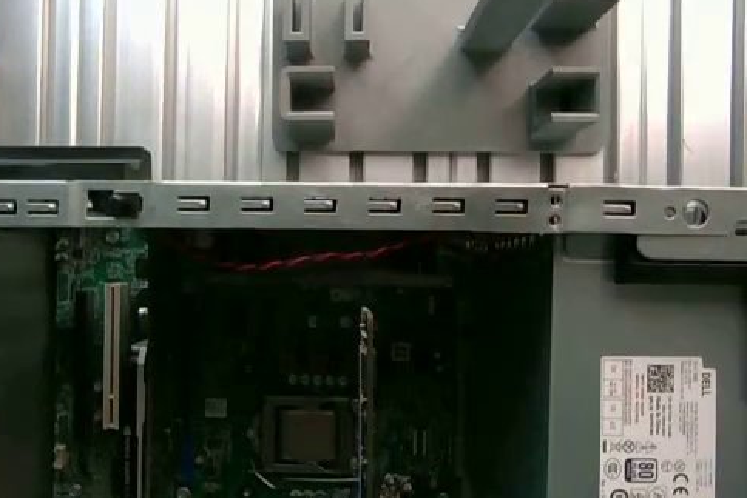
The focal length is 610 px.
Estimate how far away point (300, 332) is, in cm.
36.6
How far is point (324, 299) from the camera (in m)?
0.368
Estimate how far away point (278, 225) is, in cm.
21.2
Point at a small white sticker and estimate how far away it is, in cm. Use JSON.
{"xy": [656, 400], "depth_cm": 22.4}
